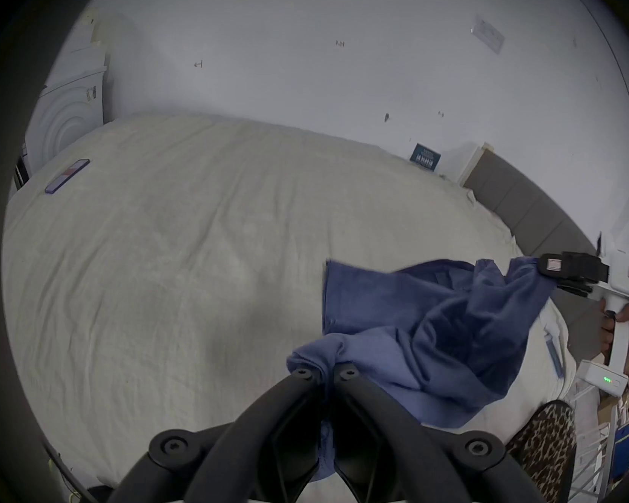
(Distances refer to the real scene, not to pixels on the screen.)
How far is the spot at 184,246 located from the spot at 238,363? Round it. Say it as you would aloud.
Seven inches.
Identify the one closer to the camera: the spot at 425,103 or the spot at 142,259.
The spot at 142,259.
What's farther from the viewpoint: the spot at 414,120 or the spot at 443,218?
The spot at 414,120.
How far off is the spot at 184,246 from whoever took this picture? Round it. Say it as you would aloud.
Eleven inches.
depth of the spot at 201,321
Round it. Say it as you would aloud.
Eight inches.
